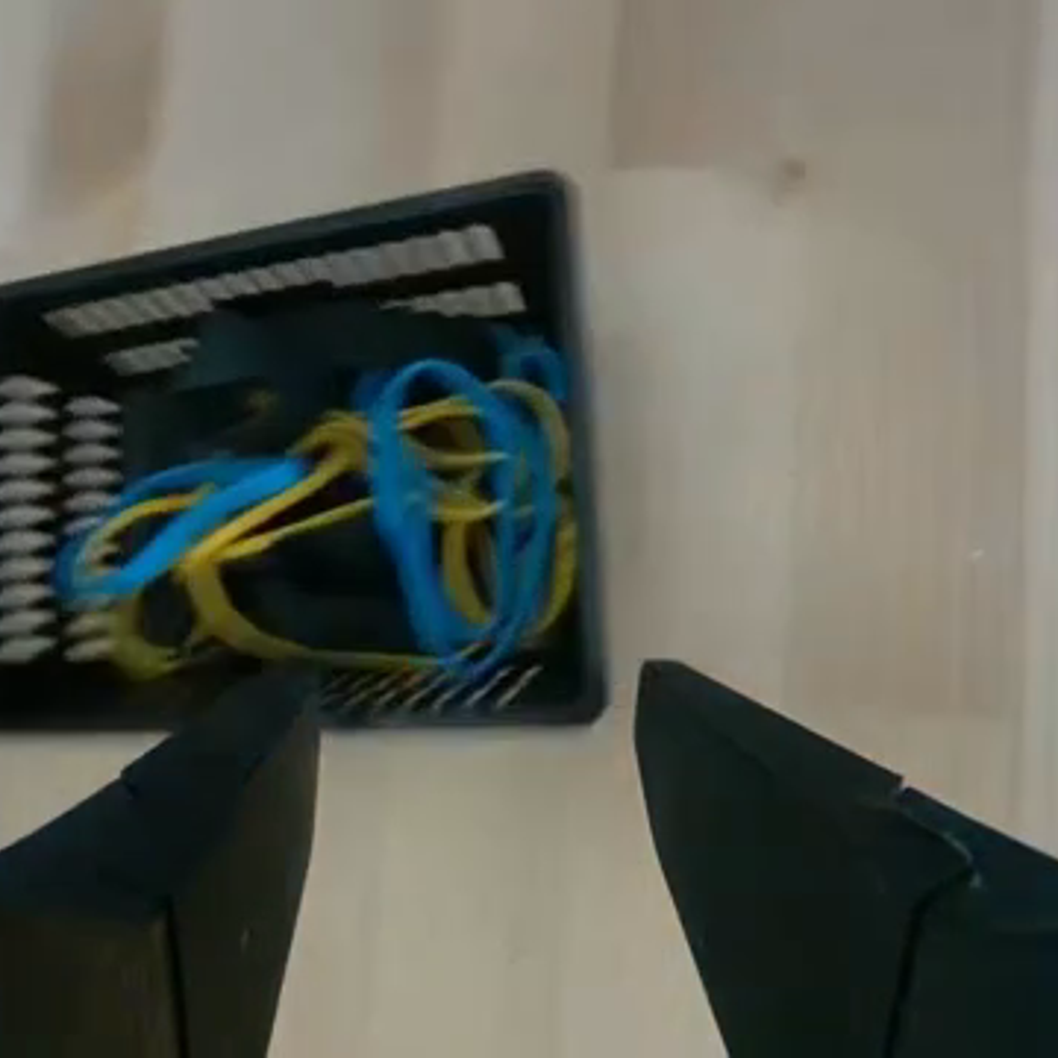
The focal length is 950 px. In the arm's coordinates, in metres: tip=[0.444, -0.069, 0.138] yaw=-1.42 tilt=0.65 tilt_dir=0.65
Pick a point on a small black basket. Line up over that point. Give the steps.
Small black basket: pixel (459, 251)
Where the gripper would land: (582, 718)
Error right in the picture: about -0.023 m
Error up in the picture: about 0.102 m
Picture right, in the arm's axes = (cos(yaw), sin(yaw)) = (cos(-1.42), sin(-1.42)) = (0.150, -0.989)
Picture up, in the arm's axes = (-sin(yaw), cos(yaw)) = (0.989, 0.150)
Move = error right * picture right + error up * picture up = -0.023 * (0.150, -0.989) + 0.102 * (0.989, 0.150) = (0.097, 0.038) m
New position = tip + move = (0.444, -0.069) + (0.097, 0.038) = (0.541, -0.031) m
Distance to move = sqrt(0.097^2 + 0.038^2) = 0.104 m
Lined up to begin with (within 0.02 m)? 0.104 >= 0.02, so no
